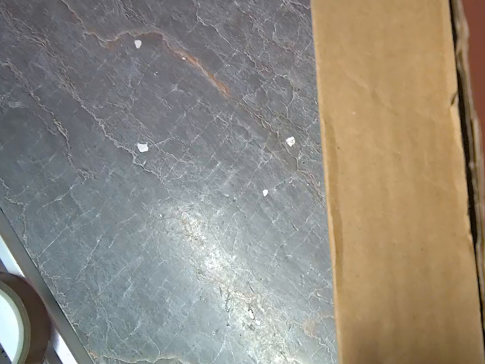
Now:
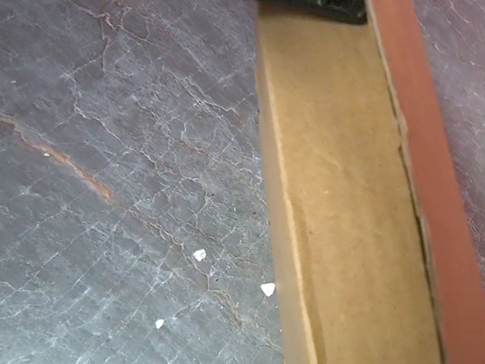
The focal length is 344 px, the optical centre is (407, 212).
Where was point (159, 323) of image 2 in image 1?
[265, 192]
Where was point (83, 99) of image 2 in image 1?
[201, 8]
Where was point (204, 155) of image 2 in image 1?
[291, 53]
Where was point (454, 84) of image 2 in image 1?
out of view
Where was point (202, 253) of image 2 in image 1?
[292, 140]
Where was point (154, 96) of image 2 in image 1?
[250, 0]
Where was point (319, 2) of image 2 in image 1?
moved
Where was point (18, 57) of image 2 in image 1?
out of view
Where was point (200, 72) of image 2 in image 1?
out of view
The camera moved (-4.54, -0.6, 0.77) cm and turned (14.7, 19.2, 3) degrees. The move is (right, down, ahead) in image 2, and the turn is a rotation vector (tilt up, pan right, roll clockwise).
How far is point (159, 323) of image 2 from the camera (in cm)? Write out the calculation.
In image 1: (265, 192)
Lens distortion: small, but non-square pixels can throw off triangulation
Depth by eye ≈ 20.9 cm
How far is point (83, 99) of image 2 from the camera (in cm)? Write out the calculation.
In image 1: (201, 8)
Lens distortion: small, but non-square pixels can throw off triangulation
Depth by eye ≈ 23.1 cm
